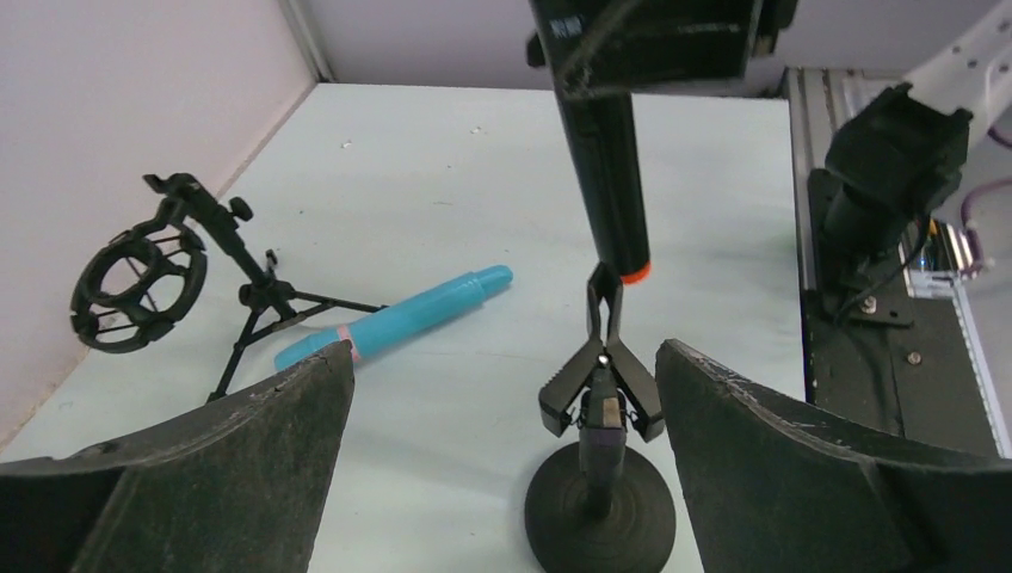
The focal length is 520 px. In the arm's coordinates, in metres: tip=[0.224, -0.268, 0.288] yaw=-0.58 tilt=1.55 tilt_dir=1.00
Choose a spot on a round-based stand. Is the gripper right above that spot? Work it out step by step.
Round-based stand: at (623, 542)
Spot straight below the gripper: (568, 552)
Gap right in the image ≈ 0.038 m
Gap up in the image ≈ 0.004 m
Image right, in the arm's axes = (cos(yaw), sin(yaw)) = (cos(-0.58), sin(-0.58)) = (0.836, -0.548)
Image up, in the arm's axes = (-sin(yaw), cos(yaw)) = (0.548, 0.836)
Move = gap right * image right + gap up * image up = 0.038 * (0.836, -0.548) + 0.004 * (0.548, 0.836) = (0.034, -0.017) m
Goal = tip + move = (0.224, -0.268) + (0.034, -0.017) = (0.258, -0.285) m
Length of the move = sqrt(0.034^2 + (-0.017)^2) = 0.038 m
Lined up (within 0.02 m)? 0.038 >= 0.02, so no
